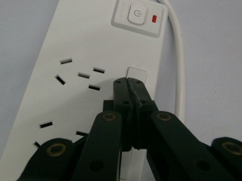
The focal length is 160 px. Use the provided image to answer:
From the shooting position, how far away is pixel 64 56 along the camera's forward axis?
0.367 ft

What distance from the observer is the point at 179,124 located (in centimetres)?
7.0

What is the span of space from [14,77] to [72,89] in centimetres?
5.7

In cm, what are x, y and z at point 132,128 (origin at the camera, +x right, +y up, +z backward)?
(0.6, -1.9, -8.2)

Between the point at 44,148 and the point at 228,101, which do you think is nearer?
the point at 44,148

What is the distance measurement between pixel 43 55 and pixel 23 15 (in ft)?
0.199

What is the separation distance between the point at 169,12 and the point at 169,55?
4.2cm

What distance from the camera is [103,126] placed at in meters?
0.068

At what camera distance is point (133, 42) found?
0.123m

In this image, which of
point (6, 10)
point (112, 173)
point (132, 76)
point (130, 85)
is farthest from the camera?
point (6, 10)

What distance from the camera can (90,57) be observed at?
0.376 ft

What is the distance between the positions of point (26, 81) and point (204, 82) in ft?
0.506

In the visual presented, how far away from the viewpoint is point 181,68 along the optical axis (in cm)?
13.4

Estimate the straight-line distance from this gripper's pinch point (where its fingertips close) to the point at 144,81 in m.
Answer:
0.016

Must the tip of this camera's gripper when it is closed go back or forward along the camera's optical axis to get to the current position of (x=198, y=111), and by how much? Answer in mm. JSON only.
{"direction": "forward", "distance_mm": 32}

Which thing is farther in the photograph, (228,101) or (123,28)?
(228,101)

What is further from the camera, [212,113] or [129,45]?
[212,113]

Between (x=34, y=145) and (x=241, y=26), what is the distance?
0.219 metres

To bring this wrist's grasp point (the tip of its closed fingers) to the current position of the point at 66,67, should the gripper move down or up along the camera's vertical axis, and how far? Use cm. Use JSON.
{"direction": "up", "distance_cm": 2.2}

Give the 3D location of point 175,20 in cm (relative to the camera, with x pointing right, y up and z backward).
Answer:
(5.0, 6.5, -15.1)

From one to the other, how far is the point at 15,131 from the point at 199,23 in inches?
7.25

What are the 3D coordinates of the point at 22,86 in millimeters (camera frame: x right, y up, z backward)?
(-78, 3, -127)

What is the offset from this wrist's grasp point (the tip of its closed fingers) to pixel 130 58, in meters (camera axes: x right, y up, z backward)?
(0.000, 0.030, -0.007)

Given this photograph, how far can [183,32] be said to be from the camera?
16.0cm

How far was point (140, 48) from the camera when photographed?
0.402ft

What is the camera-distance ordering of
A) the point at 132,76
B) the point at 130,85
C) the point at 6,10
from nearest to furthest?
the point at 130,85
the point at 132,76
the point at 6,10

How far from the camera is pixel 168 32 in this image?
15.6 cm
